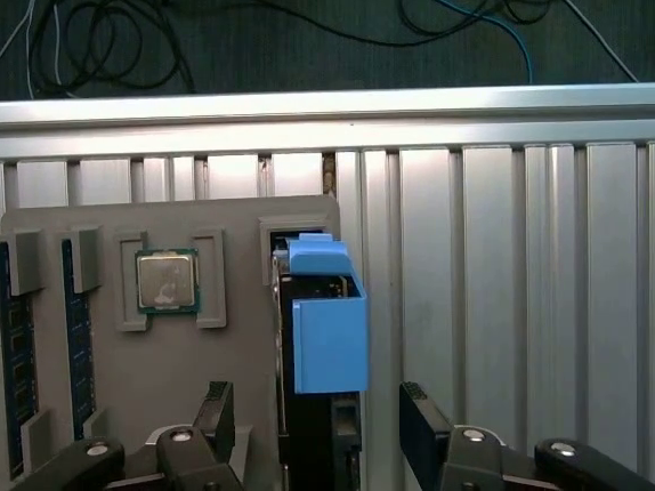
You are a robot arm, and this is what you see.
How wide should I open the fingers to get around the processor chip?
1.3 inches

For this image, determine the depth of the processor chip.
10.3 inches

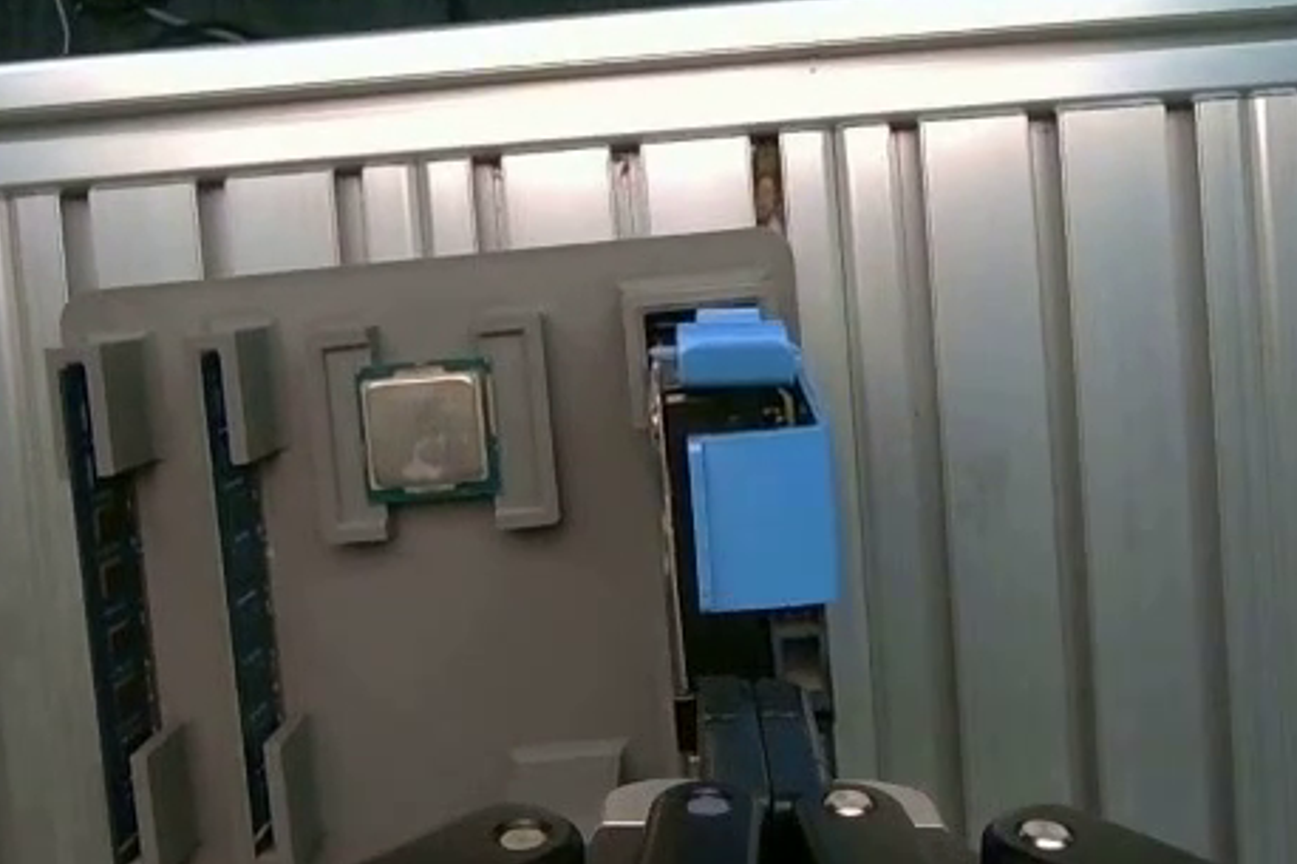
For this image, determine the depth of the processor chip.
11.9 inches

